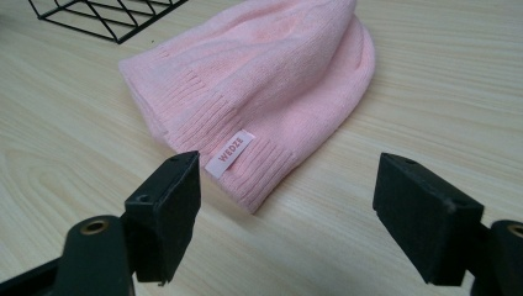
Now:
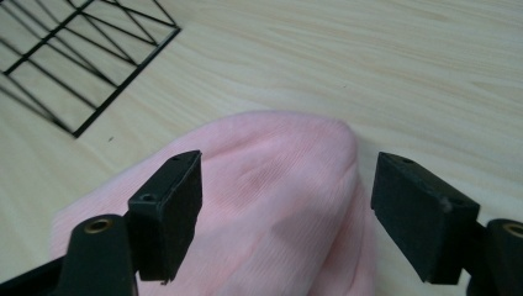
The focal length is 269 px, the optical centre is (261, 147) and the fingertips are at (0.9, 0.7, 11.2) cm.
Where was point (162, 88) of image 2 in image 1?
[194, 15]
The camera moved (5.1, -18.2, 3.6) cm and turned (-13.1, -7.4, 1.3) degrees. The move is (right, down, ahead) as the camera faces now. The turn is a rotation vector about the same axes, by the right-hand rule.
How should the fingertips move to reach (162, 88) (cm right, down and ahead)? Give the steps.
Match in image 1: (194, 15)
Lens distortion: small
Without the rotation = (194, 15) rotated by (13.1, 7.4, -1.3) degrees = (219, -66)
Parallax in y = -66 − 88 = -154 px
Pixels from centre = -66 − 147 = -213 px
Depth = (focal length × move down − pixels from centre × move ahead) ÷ parallax = (269 × (-18.2) − (-213) × 3.6) ÷ (-154) = (-4895.8 − (-766.8)) ÷ (-154) = -4129 ÷ (-154) = 26.8 cm
Right of the camera = (x − centre x) × depth ÷ focal length = (162 − 261) × 26.8 ÷ 269 = -9.9 cm
Down from the camera = (y − centre y) × depth ÷ focal length = (88 − 147) × 26.8 ÷ 269 = -5.9 cm
Offset = (right, down, depth) − fingertips = (-9.9, -5.9, 26.8) − (0.9, 0.7, 11.2) = (-10.8, -6.6, 15.6) cm
Between the fingers? no
